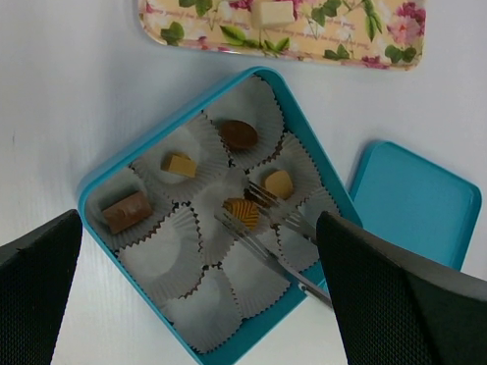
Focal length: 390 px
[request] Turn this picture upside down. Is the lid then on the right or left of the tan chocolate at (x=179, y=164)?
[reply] left
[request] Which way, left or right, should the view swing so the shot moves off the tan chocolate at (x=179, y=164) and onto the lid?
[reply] right
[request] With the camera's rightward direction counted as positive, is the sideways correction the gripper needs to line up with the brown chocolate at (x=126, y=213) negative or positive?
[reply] negative
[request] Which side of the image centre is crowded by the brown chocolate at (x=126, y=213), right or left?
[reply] left
